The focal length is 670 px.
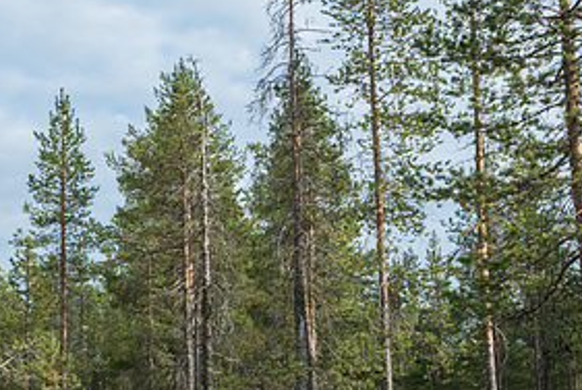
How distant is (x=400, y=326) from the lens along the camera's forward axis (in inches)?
815

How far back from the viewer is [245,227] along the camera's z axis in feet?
116

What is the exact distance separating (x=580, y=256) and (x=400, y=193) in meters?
6.18

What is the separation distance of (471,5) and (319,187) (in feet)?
25.6

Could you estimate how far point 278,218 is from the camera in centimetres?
2823

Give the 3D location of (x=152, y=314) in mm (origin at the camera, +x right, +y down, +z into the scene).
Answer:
(-7165, 6131, 33551)

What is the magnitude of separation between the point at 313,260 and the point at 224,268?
480 centimetres

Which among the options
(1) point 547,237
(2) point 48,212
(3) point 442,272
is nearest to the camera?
(1) point 547,237

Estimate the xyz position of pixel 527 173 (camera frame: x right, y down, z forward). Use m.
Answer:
(5.13, -0.46, 15.83)

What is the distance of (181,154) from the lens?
1140 inches

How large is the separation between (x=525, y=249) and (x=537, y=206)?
5.99 ft

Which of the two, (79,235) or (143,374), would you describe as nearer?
(79,235)

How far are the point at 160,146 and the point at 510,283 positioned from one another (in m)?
18.5

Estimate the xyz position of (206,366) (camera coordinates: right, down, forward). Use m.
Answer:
(-2.71, 5.38, 20.74)

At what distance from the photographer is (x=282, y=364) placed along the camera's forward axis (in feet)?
73.8

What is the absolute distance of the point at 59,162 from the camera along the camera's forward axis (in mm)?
32966

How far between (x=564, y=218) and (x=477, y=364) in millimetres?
28524

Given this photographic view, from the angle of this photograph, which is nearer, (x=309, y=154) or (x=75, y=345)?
(x=309, y=154)

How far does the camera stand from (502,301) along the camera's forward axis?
16049 mm

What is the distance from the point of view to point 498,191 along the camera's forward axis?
51.0ft

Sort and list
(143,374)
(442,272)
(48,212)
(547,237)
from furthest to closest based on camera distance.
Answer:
(143,374) > (48,212) > (442,272) > (547,237)

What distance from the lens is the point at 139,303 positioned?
3341 centimetres

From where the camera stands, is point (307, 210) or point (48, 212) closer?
point (307, 210)
